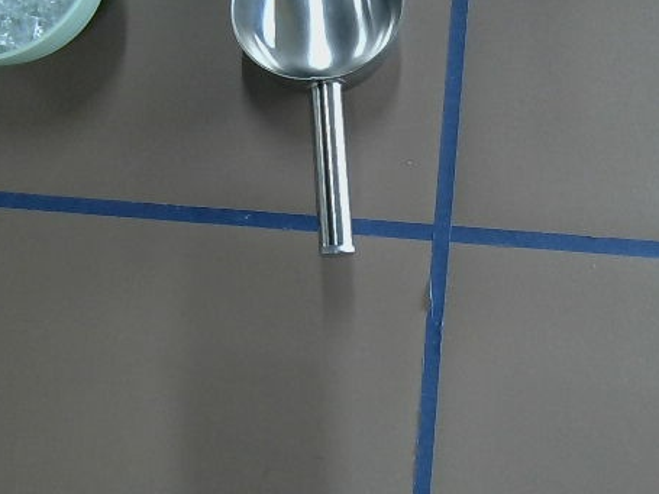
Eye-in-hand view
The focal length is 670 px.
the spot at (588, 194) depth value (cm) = 39.3
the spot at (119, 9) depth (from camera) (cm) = 42.0
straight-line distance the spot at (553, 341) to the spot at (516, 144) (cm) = 11.9
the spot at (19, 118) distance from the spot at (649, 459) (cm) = 43.3
